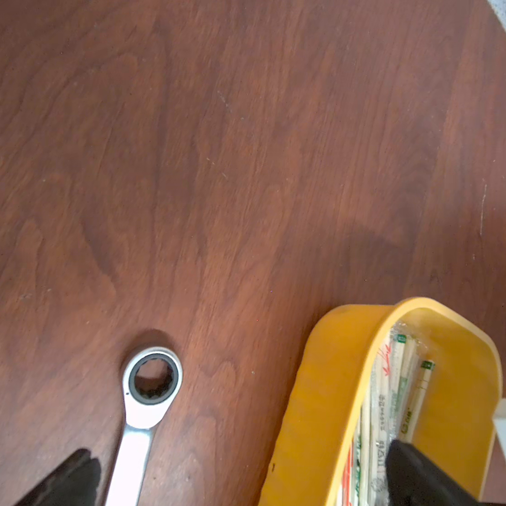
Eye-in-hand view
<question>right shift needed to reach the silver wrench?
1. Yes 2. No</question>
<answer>2. No</answer>
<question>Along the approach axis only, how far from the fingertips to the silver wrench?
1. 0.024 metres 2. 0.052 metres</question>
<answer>2. 0.052 metres</answer>
